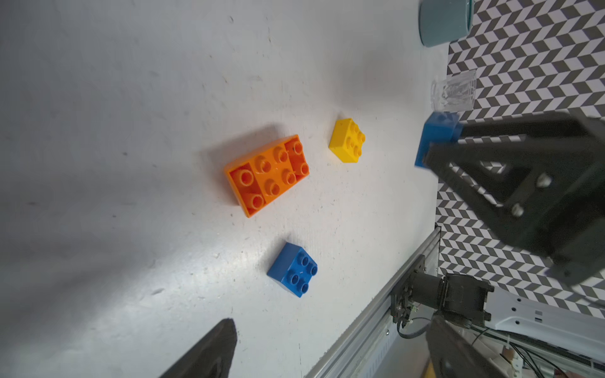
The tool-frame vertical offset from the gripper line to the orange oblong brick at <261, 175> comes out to 3.6 centimeters up.
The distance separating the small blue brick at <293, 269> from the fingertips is 8.9 centimeters.
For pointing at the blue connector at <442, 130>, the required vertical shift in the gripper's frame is up.
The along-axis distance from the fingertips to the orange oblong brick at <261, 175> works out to 7.6 centimeters.
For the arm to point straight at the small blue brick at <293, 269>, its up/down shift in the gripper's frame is 4.4 centimeters down.
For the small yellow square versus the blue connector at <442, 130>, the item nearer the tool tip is the blue connector.
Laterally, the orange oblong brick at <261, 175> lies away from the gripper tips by 3.9 centimeters left.
